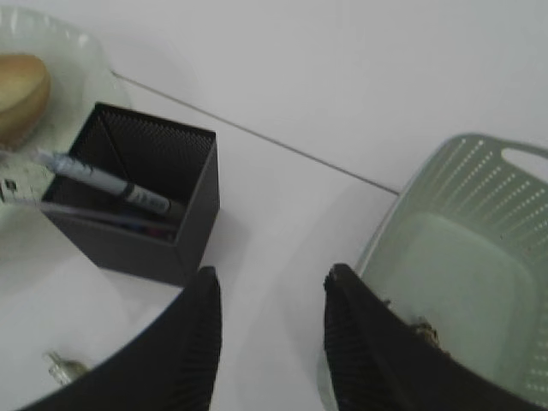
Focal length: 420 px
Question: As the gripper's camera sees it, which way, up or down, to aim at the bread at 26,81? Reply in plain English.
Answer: In the picture, up.

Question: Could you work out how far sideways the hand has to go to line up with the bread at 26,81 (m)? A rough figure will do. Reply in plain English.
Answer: Should be 0.18 meters left.

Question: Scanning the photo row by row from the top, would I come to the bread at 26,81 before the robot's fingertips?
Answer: Yes.

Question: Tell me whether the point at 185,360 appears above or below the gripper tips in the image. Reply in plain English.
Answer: The point at 185,360 appears below the gripper tips in the image.

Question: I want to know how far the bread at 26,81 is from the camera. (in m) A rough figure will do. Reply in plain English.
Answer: Close to 0.32 meters.

